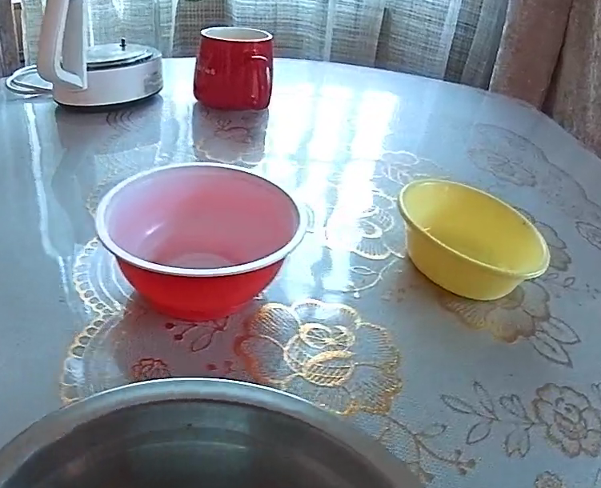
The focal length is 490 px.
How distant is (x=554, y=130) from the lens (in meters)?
0.781

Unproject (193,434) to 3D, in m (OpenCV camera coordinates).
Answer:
(-0.039, 0.068, 0.165)

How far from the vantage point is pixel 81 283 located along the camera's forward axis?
0.922ft

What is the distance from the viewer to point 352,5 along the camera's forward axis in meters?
0.987

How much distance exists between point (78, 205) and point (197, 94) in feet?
0.765

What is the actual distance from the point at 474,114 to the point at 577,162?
0.565 ft

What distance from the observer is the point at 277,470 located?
0.165 metres

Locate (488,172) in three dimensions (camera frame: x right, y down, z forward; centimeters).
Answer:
(21.1, -9.1, 52.9)

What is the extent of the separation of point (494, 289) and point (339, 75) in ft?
1.703

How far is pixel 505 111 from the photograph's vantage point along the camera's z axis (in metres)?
0.782

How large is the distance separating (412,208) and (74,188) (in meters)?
0.263

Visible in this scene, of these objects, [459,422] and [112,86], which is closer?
[459,422]

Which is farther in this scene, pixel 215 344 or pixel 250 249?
pixel 250 249

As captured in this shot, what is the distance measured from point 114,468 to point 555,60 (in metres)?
1.157

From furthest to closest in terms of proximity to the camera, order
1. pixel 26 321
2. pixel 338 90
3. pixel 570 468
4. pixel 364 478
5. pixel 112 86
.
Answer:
pixel 338 90 → pixel 112 86 → pixel 26 321 → pixel 570 468 → pixel 364 478

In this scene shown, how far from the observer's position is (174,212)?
0.998 ft

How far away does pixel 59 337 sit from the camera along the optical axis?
24.4 cm

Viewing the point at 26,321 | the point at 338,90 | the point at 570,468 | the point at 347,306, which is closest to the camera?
the point at 570,468

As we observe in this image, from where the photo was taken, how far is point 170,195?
0.302 m

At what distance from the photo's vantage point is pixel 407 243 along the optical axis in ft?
1.117

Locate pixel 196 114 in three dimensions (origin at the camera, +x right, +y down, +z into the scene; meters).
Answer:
(-0.109, -0.147, 0.522)

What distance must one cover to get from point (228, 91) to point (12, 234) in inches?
11.16

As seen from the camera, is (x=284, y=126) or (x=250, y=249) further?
(x=284, y=126)
